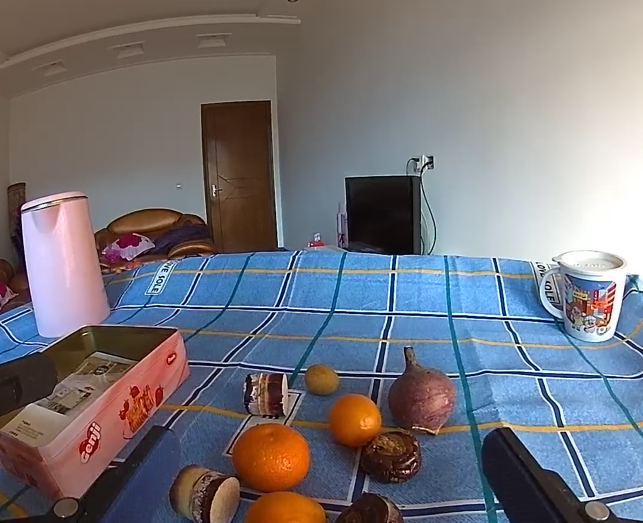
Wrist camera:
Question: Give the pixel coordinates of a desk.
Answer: (593, 390)

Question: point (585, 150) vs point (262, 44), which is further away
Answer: Point (262, 44).

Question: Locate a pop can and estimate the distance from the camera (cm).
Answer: No pop can visible.

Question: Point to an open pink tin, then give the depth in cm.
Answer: (98, 408), 20.5 cm

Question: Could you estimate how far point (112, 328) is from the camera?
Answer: Roughly 35.7 cm.

